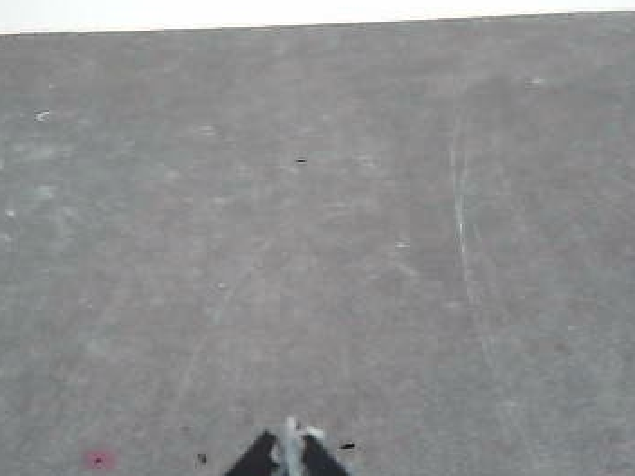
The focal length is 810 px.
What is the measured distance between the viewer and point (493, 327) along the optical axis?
14.00 inches

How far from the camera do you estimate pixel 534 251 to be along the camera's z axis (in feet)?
1.35

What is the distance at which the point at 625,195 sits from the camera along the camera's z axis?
0.46 metres

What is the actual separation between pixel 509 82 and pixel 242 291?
1.096ft

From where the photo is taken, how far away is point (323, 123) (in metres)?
0.55

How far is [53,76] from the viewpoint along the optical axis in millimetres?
634

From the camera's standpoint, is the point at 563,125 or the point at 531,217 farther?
the point at 563,125

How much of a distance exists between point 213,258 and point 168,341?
0.07 m

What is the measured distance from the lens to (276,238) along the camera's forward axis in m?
0.42

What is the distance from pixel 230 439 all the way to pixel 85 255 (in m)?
0.15

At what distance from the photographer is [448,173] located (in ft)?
1.60

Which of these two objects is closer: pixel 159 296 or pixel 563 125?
pixel 159 296

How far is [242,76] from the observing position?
2.096ft

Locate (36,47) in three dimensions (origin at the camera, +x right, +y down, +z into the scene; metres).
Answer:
(-0.238, -0.161, 0.699)

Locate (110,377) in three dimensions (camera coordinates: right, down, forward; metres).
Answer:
(-0.084, 0.057, 0.324)

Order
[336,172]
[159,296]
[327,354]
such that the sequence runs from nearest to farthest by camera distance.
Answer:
[327,354], [159,296], [336,172]

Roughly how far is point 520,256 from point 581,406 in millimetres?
109

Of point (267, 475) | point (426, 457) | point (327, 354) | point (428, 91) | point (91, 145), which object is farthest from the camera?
point (428, 91)

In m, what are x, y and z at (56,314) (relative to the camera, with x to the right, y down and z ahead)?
(-0.117, 0.034, 0.361)

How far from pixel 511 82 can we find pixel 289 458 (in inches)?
21.70

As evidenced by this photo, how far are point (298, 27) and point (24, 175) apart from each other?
1.133 ft

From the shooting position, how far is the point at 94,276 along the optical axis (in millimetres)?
388
